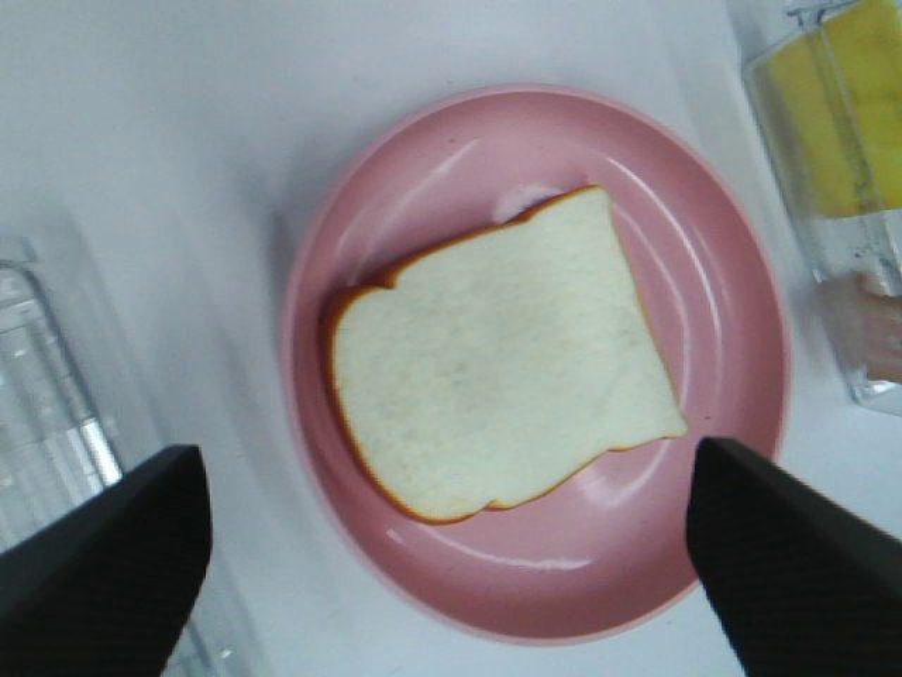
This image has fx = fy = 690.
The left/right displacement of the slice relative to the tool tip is 2.0 cm to the right.
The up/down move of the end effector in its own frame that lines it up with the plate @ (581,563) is 12.8 cm down.
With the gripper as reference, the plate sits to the right.
